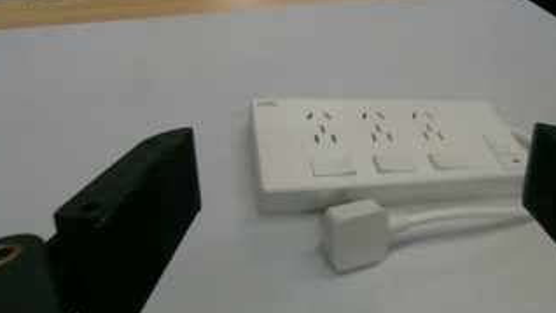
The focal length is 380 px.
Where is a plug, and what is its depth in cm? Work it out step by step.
Location: (355, 221)
Endpoints: (324, 242), (387, 226)
Size in pixels = sqrt((387 - 324)^2 + (242 - 226)^2) = 65 px
True size ≈ 3.8 cm
Depth = focal length * true size / size in pixels = 380 * 3.8 / 65 = 22.2 cm
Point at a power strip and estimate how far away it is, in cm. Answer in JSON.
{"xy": [394, 151], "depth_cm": 27.2}
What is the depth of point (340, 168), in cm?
24.9
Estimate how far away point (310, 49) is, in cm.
39.6
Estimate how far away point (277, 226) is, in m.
0.24
